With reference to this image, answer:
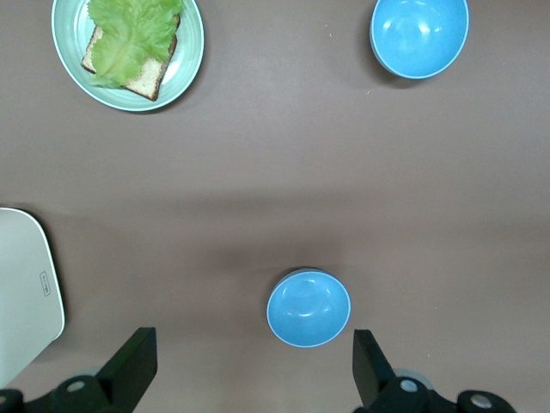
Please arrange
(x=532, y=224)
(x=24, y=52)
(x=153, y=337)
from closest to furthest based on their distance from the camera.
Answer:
1. (x=153, y=337)
2. (x=24, y=52)
3. (x=532, y=224)

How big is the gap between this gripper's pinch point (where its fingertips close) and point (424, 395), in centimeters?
8.5

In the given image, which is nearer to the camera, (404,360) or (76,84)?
(76,84)

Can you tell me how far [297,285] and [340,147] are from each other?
0.779ft

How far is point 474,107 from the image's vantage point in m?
0.523

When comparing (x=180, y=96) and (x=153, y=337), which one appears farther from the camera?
(x=180, y=96)

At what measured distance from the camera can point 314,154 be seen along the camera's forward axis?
1.726 feet

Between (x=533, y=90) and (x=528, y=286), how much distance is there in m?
0.340

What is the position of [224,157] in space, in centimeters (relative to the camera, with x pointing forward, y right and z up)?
(51.9, -8.2, 8.3)

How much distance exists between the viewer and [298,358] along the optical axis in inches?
23.87

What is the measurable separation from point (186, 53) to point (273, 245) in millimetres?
321

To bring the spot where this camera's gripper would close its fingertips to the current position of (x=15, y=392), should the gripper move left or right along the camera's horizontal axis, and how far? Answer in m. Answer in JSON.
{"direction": "left", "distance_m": 0.069}

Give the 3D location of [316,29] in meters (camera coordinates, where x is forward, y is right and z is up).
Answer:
(0.487, 0.057, 0.265)

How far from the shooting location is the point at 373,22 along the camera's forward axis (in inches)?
18.00

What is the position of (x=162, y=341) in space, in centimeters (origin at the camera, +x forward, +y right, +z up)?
(58.4, -20.3, -23.1)

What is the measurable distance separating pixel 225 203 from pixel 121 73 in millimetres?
236

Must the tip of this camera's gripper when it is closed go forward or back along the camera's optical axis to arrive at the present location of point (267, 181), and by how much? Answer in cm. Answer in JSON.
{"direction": "forward", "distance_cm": 36.7}

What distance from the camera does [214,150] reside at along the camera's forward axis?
516mm

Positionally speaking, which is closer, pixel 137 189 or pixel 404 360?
pixel 137 189

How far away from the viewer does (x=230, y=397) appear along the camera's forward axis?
2.029ft

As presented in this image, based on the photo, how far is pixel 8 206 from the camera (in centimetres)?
51.7

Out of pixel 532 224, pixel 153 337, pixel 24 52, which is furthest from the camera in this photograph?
pixel 532 224

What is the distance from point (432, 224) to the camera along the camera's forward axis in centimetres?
56.3

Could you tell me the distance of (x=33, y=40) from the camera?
469 millimetres

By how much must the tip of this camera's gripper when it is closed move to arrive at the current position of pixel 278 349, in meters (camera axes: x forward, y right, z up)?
(0.436, 0.011, -0.189)

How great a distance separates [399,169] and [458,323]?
31.6 cm

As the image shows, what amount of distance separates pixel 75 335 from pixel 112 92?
0.414m
